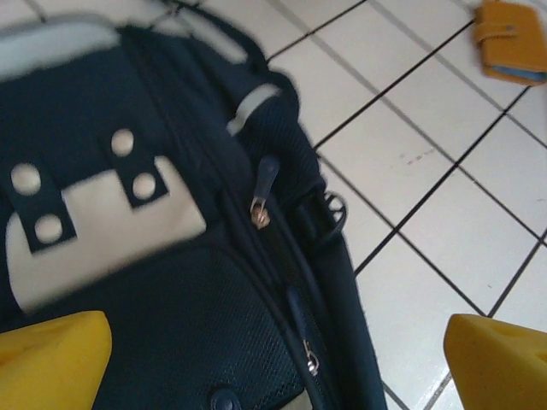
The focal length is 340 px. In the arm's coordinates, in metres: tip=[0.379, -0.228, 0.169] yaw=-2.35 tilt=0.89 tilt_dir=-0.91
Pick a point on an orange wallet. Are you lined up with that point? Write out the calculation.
Orange wallet: pixel (512, 43)
Spot straight below the gripper: (249, 342)
Offset right in the image ≈ 0.290 m
Offset up in the image ≈ 0.311 m
Image right, in the arm's axes = (cos(yaw), sin(yaw)) = (cos(-2.35), sin(-2.35)) = (-0.703, -0.711)
Image up, in the arm's axes = (-sin(yaw), cos(yaw)) = (0.711, -0.703)
Move = offset right × image right + offset up × image up = 0.290 × (-0.703, -0.711) + 0.311 × (0.711, -0.703) = (0.017, -0.425) m
New position = tip + move = (0.379, -0.228) + (0.017, -0.425) = (0.396, -0.653) m
Length of the move = √(0.017² + (-0.425)²) = 0.425 m
Lined up (within 0.02 m)? 0.425 ≥ 0.02, so no
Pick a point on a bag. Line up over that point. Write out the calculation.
Bag: pixel (163, 283)
Spot straight below the gripper: (249, 342)
Offset right in the image ≈ -0.046 m
Offset up in the image ≈ 0.029 m
Image right, in the arm's axes = (cos(yaw), sin(yaw)) = (cos(-2.35), sin(-2.35)) = (-0.703, -0.711)
Image up, in the arm's axes = (-sin(yaw), cos(yaw)) = (0.711, -0.703)
Move = offset right × image right + offset up × image up = -0.046 × (-0.703, -0.711) + 0.029 × (0.711, -0.703) = (0.053, 0.012) m
New position = tip + move = (0.379, -0.228) + (0.053, 0.012) = (0.432, -0.216) m
Length of the move = √(0.053² + 0.012²) = 0.054 m
Lined up before the move (within 0.02 m)? 0.054 ≥ 0.02, so no
